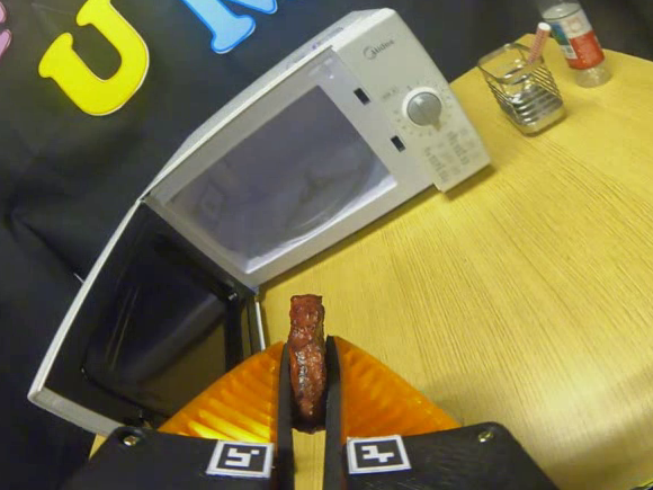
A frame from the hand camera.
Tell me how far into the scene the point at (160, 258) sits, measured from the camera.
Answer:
~0.355 m.
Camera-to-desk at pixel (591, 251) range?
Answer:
~0.253 m.
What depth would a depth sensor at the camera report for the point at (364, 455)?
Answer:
~0.069 m.
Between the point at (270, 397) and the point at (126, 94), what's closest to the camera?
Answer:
The point at (270, 397).
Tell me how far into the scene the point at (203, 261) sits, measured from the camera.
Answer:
~0.430 m.
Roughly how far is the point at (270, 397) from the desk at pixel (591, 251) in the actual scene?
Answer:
~0.284 m.
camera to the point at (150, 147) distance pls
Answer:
~0.785 m.
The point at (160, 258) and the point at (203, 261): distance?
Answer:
~0.078 m.
